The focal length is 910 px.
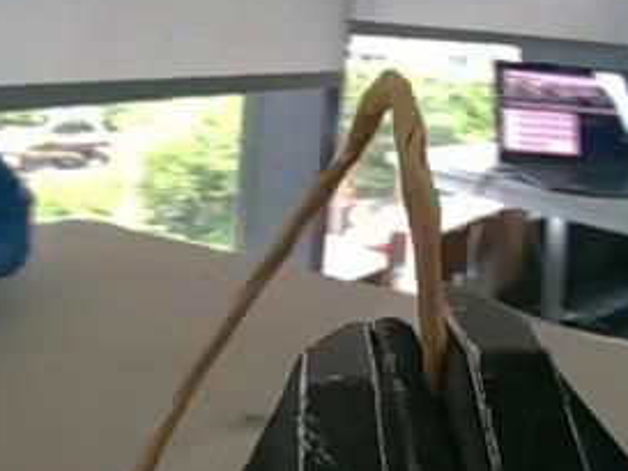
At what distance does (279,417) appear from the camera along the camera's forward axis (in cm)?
7.3

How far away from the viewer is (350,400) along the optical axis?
7.3cm

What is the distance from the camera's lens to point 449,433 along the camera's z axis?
0.233 feet

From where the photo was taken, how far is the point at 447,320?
0.08m

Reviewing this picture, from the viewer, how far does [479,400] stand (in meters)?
0.07

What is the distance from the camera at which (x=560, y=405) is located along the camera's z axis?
0.07 metres

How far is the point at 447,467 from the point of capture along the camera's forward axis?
68 mm

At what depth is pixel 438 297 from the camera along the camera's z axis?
85mm

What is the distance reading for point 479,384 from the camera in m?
0.07
